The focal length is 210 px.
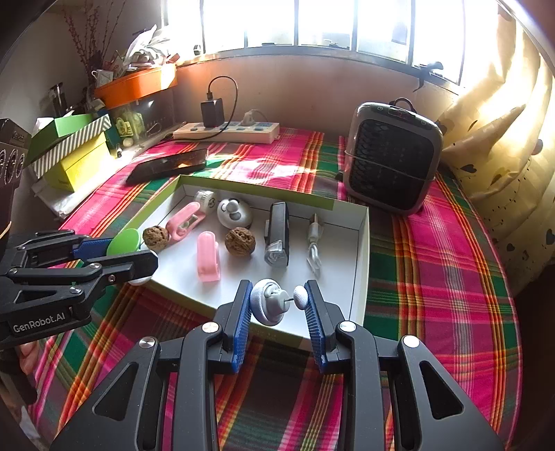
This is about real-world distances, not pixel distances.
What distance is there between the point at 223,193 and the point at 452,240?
320 mm

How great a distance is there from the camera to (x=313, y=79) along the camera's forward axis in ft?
1.351

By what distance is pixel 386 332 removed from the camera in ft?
0.496

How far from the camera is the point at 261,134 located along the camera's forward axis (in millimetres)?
397

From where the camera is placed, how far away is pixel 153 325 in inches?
6.11

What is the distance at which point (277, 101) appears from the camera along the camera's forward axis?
1.577ft

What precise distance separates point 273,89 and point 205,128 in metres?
0.203

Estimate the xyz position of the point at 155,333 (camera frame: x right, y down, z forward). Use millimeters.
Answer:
(-105, 88, 151)

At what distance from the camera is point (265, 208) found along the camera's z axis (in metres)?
0.252

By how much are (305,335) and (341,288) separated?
0.055 metres

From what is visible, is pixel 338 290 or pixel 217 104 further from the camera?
pixel 217 104

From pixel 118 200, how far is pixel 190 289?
9.59 inches

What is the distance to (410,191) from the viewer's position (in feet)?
0.706

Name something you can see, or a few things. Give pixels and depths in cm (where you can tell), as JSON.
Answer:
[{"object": "white cable", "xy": [314, 243]}, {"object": "thin pin", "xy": [289, 299], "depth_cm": 10.8}]

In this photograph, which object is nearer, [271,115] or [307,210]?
[307,210]

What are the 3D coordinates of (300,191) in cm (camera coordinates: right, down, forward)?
(3.4, -5.7, 29.0)

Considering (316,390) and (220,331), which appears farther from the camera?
(316,390)

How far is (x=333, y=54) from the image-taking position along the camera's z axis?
353mm
